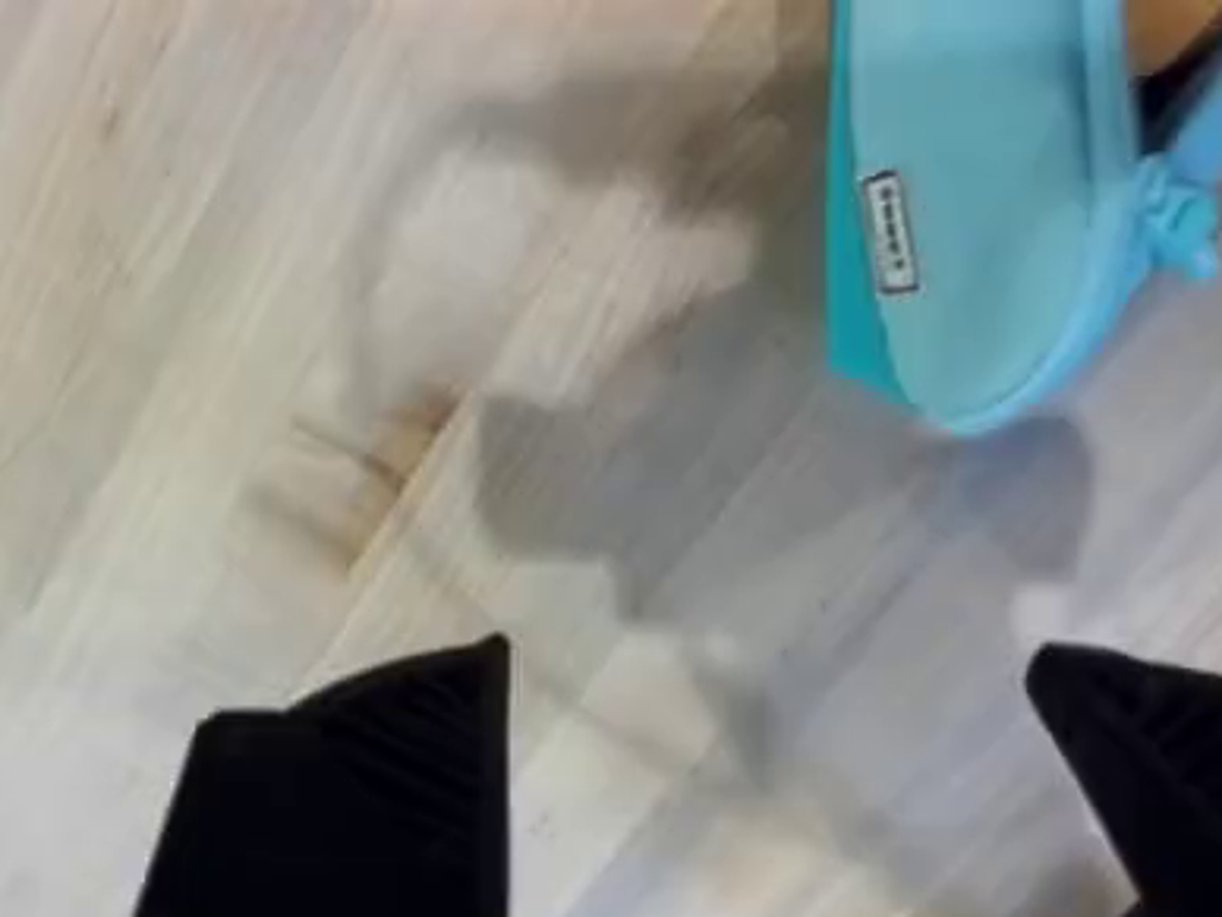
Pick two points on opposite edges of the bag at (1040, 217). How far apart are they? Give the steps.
Real size ≈ 10.3 cm
Edge pixels: (827, 211), (1214, 222)
Size in the image = √((1214 − 827)² + (222 − 211)²) = 387 px
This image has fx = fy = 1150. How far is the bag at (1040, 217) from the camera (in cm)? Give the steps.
Depth = focal length × real size / size in the image = 1150 × 10.3 / 387 = 30.6 cm
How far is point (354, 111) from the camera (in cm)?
36.5
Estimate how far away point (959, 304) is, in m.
0.303
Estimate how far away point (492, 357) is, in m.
0.378
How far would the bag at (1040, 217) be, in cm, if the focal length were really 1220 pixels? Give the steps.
Depth = focal length × real size / size in the image = 1220 × 10.3 / 387 = 32.5 cm
